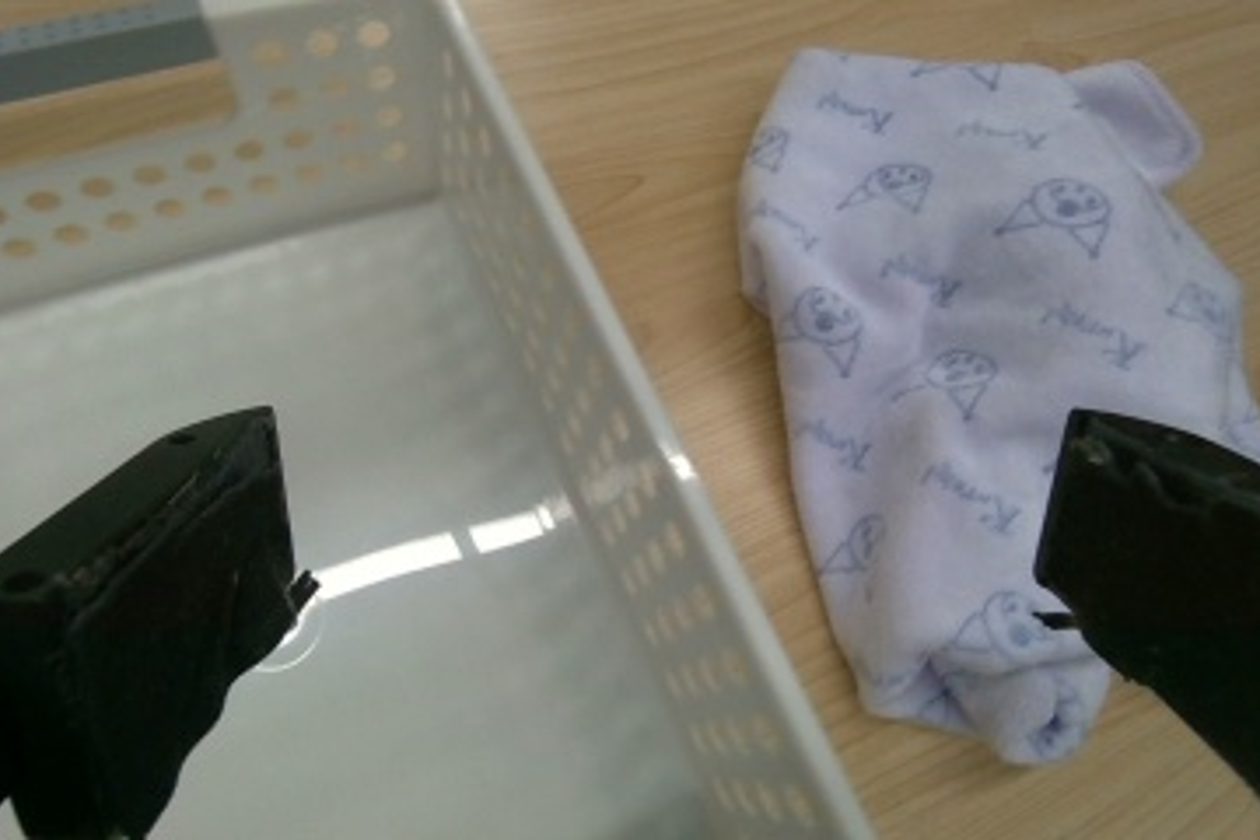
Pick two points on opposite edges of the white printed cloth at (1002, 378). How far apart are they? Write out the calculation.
Actual size: about 14.3 cm
Edges: (795, 458), (1237, 289)
Size in the image = sqrt((1237 - 795)^2 + (458 - 289)^2) = 473 px
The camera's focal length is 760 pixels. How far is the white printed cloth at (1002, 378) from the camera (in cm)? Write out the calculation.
Distance = focal length * actual size / size in the image = 760 * 14.3 / 473 = 23.0 cm
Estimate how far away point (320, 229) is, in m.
0.269
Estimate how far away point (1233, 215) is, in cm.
32.7
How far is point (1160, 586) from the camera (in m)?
0.074
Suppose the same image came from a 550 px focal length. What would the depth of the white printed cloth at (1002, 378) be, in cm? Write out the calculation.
Distance = focal length * actual size / size in the image = 550 * 14.3 / 473 = 16.6 cm
